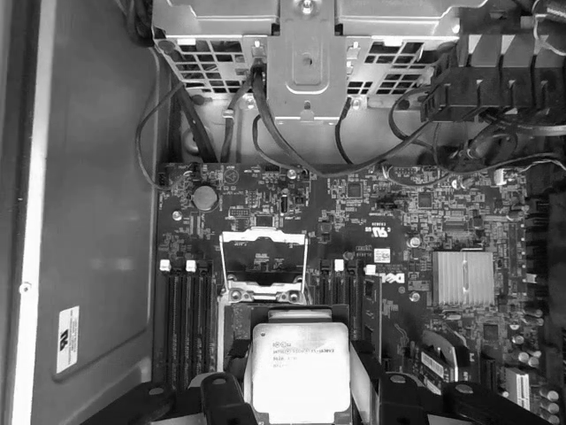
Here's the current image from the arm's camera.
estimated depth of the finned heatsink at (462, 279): 27 centimetres
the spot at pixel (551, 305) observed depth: 26 centimetres
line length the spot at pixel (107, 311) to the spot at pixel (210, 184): 12 centimetres
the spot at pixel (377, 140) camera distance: 31 centimetres
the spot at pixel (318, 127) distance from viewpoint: 31 centimetres
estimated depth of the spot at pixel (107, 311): 22 centimetres
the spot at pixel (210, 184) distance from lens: 29 centimetres
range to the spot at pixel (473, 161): 28 centimetres
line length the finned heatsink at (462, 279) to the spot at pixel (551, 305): 7 centimetres
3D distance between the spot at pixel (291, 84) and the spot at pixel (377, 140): 12 centimetres
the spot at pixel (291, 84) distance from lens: 21 centimetres
